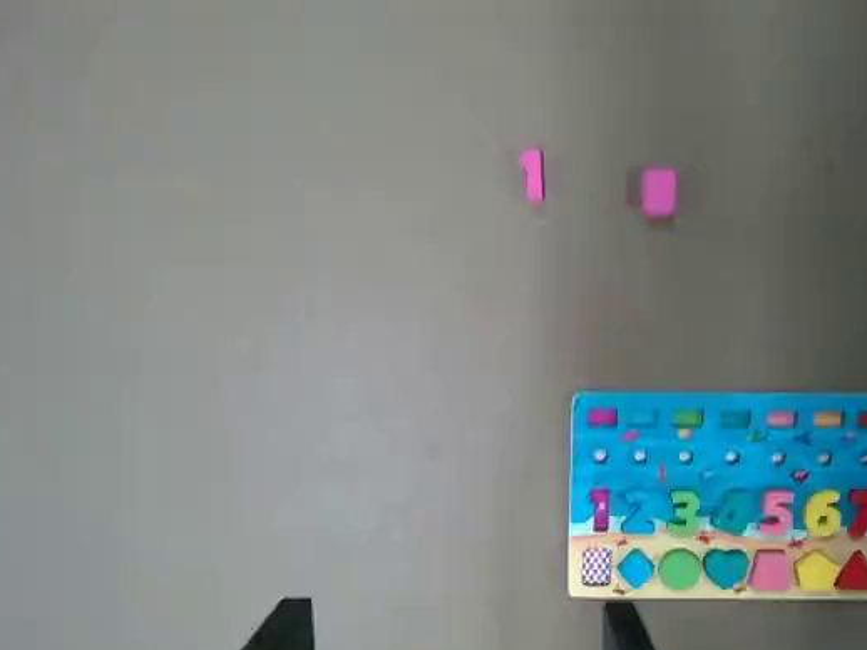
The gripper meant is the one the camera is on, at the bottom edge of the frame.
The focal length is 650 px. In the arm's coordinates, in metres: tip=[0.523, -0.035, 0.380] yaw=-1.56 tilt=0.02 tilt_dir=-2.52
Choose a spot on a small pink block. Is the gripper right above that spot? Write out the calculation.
Small pink block: at (656, 180)
Where the gripper would land: (488, 407)
Offset right in the image ≈ 0.131 m
Offset up in the image ≈ 0.177 m
Image right, in the arm's axes = (cos(yaw), sin(yaw)) = (cos(-1.56), sin(-1.56)) = (0.011, -1.000)
Image up, in the arm's axes = (-sin(yaw), cos(yaw)) = (1.000, 0.011)
Move = offset right × image right + offset up × image up = 0.131 × (0.011, -1.000) + 0.177 × (1.000, 0.011) = (0.178, -0.129) m
Target = tip + move = (0.523, -0.035) + (0.178, -0.129) = (0.701, -0.164) m
Length of the move = √(0.178² + (-0.129)²) = 0.220 m
Lined up (within 0.02 m)? 0.220 ≥ 0.02, so no
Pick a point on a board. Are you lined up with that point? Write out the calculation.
Board: at (710, 495)
Where the gripper would land: (488, 407)
Offset right in the image ≈ 0.185 m
Offset up in the image ≈ -0.075 m
Image right, in the arm's axes = (cos(yaw), sin(yaw)) = (cos(-1.56), sin(-1.56)) = (0.011, -1.000)
Image up, in the arm's axes = (-sin(yaw), cos(yaw)) = (1.000, 0.011)
Move = offset right × image right + offset up × image up = 0.185 × (0.011, -1.000) + (-0.075) × (1.000, 0.011) = (-0.073, -0.186) m
Target = tip + move = (0.523, -0.035) + (-0.073, -0.186) = (0.450, -0.221) m
Length of the move = √((-0.073)² + (-0.186)²) = 0.200 m
Lined up (within 0.02 m)? 0.200 ≥ 0.02, so no
